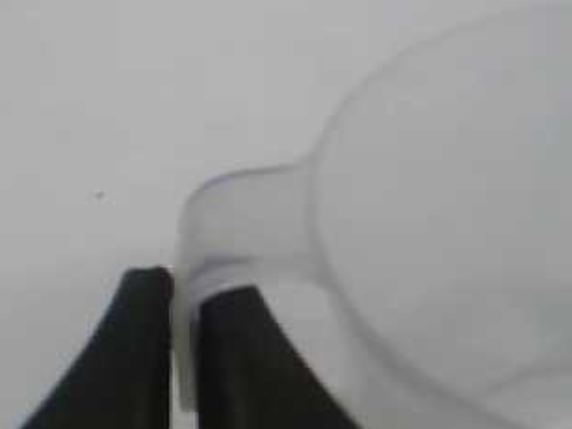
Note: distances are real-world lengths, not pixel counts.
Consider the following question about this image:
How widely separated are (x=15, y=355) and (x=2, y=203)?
0.050 meters

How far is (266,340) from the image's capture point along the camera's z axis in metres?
0.101

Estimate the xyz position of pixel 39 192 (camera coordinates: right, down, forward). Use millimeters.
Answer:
(-65, -6, 250)

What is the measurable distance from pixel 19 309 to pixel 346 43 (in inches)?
4.41

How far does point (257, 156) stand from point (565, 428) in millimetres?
93

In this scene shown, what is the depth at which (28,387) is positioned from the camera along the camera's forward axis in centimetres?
21.2

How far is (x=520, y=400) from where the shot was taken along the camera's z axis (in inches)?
8.02

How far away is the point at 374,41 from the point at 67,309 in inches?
4.28

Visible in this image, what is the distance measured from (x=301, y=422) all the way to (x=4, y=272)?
16.4cm

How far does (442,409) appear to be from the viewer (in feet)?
0.674

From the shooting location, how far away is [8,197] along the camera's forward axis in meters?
0.251

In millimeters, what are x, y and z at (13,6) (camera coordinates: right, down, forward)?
(-90, -69, 307)

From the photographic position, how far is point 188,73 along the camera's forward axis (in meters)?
0.268

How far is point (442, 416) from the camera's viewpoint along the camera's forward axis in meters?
0.205

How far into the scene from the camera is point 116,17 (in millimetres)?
292

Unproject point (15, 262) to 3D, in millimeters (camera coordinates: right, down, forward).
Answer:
(-67, 12, 236)

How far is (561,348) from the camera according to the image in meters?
0.209

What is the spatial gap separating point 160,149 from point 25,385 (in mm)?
72
